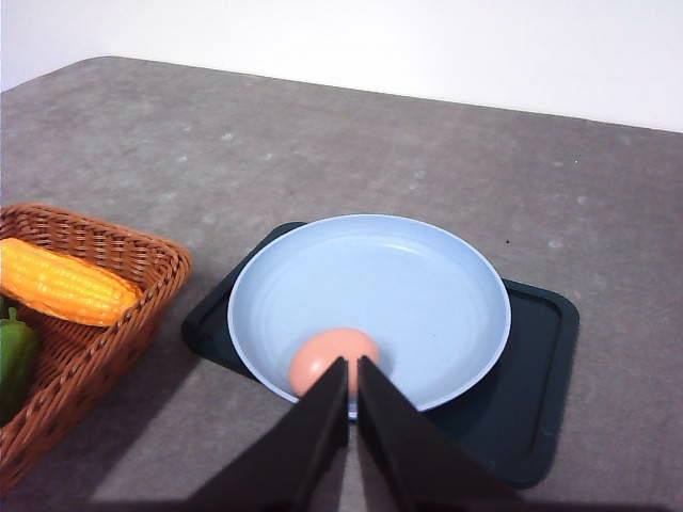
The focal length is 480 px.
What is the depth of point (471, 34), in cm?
61.9
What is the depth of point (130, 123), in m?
0.659
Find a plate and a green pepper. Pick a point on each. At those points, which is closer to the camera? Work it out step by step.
Plate: at (399, 280), depth ≈ 39.0 cm
Green pepper: at (19, 344), depth ≈ 30.6 cm
Comparison: 30.6 < 39.0
Closer to the camera: green pepper
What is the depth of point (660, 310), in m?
0.371
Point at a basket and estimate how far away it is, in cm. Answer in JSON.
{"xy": [83, 357], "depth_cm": 27.2}
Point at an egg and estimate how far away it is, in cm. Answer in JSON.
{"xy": [345, 341], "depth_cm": 29.6}
